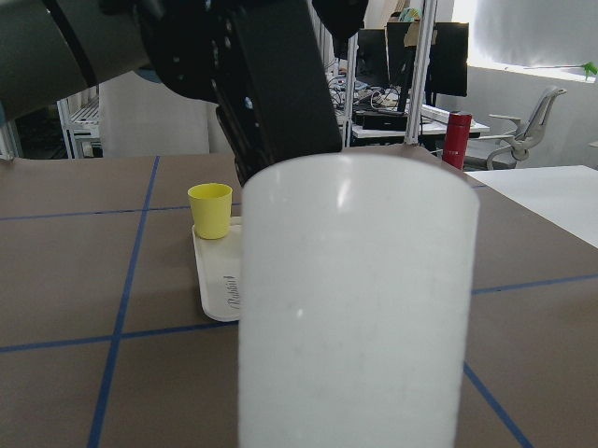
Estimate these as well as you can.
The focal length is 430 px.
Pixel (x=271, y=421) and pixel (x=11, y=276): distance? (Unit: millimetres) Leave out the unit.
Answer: 664
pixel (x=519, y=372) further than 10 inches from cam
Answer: Yes
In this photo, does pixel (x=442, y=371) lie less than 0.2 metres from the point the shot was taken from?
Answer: Yes
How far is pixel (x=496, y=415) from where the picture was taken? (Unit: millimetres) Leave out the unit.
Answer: 437
